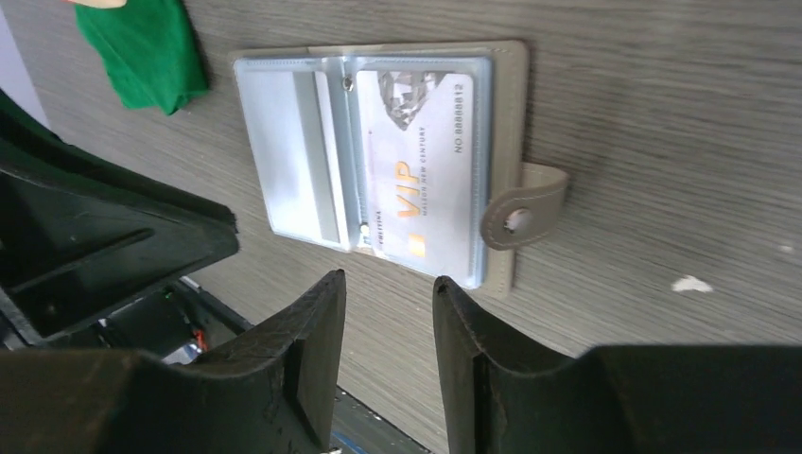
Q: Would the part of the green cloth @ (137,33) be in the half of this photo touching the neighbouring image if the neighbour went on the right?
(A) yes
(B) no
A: (B) no
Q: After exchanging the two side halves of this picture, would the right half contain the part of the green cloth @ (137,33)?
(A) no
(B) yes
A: (B) yes
